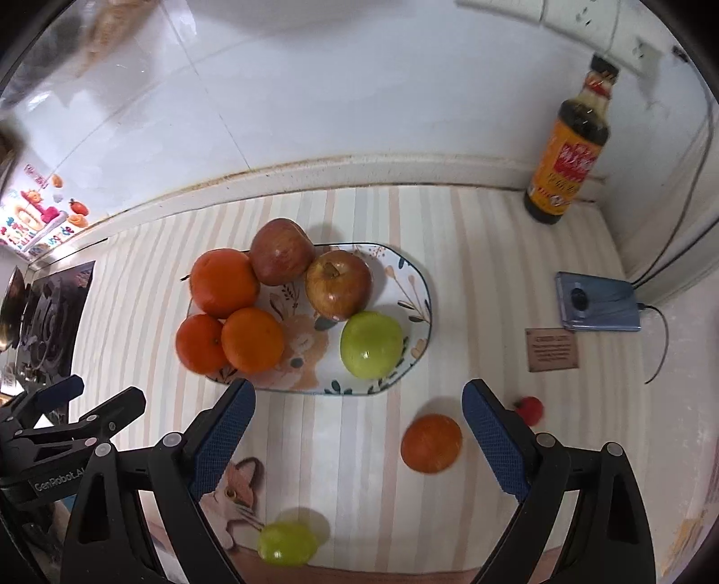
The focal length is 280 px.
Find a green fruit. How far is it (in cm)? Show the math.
Pixel: (370, 343)
Endpoints: (371, 311), (371, 378)
Apparent size = 378 − 311 = 67 px
Actual size ≈ 5.7 cm
Depth = focal length × actual size ÷ apparent size = 280 × 5.7 ÷ 67 = 23.8 cm
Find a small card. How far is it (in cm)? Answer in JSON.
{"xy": [550, 347], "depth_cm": 25.3}
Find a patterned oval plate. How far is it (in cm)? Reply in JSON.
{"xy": [310, 365], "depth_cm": 27.3}
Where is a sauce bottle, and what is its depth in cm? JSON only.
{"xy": [560, 165], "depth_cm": 21.8}
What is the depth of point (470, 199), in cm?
33.2
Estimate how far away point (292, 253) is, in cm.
24.6
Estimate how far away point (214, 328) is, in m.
0.249
